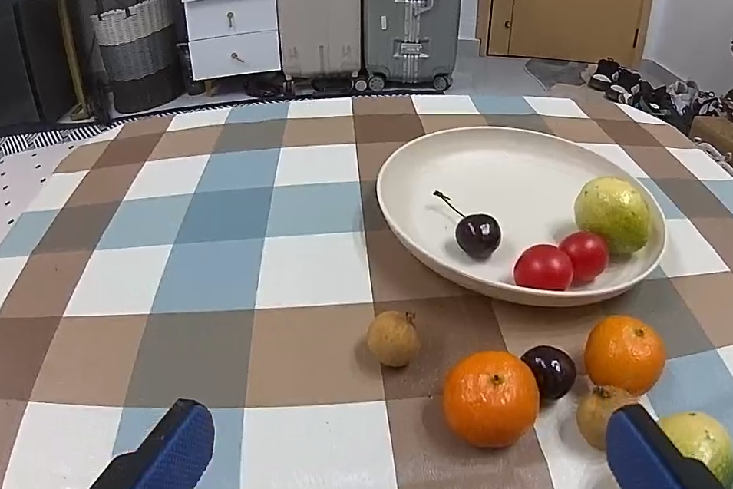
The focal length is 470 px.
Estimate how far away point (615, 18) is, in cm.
219.5
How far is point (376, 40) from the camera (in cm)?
169.1
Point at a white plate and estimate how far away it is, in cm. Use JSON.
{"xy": [526, 179], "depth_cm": 39.2}
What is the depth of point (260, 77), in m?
1.782
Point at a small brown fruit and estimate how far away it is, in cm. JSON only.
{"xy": [394, 341], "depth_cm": 23.0}
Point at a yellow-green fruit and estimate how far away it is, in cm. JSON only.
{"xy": [612, 209], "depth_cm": 29.2}
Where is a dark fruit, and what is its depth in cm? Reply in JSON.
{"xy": [552, 366], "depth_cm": 21.5}
